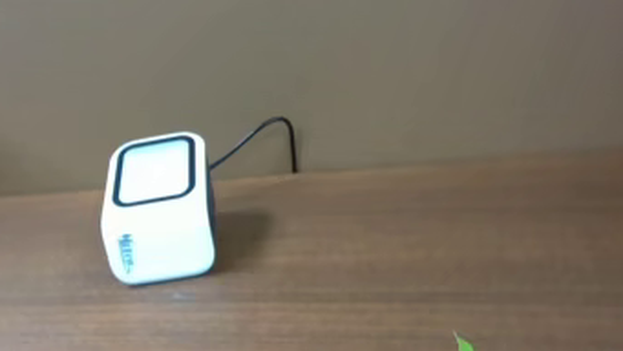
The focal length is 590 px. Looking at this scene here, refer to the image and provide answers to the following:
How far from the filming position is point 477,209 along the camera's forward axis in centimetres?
52.0

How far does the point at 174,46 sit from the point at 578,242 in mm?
408

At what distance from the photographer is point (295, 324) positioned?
407 mm

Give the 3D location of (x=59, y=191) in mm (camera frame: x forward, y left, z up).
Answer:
(699, 310, -19)

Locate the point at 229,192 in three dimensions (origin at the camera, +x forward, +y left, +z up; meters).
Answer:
(0.624, 0.088, -0.019)

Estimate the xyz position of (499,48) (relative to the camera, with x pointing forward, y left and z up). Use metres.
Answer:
(0.568, -0.170, 0.115)

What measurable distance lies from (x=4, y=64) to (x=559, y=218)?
577 mm

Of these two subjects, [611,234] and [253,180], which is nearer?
[611,234]

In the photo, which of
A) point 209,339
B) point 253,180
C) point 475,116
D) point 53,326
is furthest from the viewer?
point 253,180

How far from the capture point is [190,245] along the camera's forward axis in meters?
0.469

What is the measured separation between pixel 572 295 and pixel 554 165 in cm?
20.3

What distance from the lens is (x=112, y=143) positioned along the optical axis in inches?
26.01

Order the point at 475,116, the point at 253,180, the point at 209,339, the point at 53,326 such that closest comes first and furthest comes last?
the point at 209,339
the point at 53,326
the point at 475,116
the point at 253,180

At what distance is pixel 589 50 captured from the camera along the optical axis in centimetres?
56.0

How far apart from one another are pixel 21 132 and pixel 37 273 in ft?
0.729

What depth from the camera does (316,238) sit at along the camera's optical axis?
513 millimetres

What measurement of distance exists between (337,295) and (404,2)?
0.282 meters

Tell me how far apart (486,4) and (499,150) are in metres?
0.144

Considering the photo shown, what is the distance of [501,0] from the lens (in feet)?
1.801

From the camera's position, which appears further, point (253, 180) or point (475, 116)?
point (253, 180)

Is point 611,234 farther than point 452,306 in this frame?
Yes

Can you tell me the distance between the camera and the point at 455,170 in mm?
593

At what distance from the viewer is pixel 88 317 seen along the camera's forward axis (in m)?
0.445
